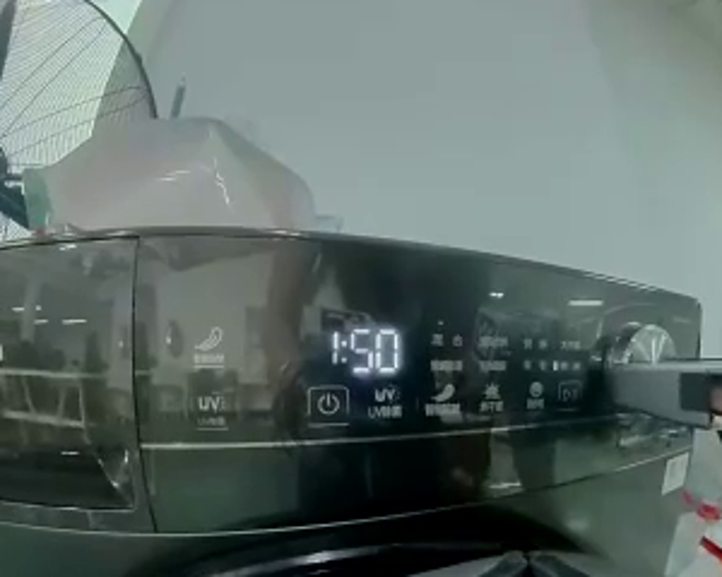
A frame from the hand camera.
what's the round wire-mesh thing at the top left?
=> It's the guard of an electric fan.
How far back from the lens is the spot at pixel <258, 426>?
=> 160 millimetres
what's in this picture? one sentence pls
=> The control panel of a dark front-loading appliance, likely a washing machine, with a lit display and a gripper at the dial on the right.
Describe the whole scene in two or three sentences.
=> A dark, glossy appliance panel fills the middle of the view, with lit digits, touch icons and a round dial near its right end. A gripper reaches in from the right at the dial. On top of the machine is a pale plastic-looking bag or cover, with a wire fan guard behind it at the left and a plain pale wall in the background.
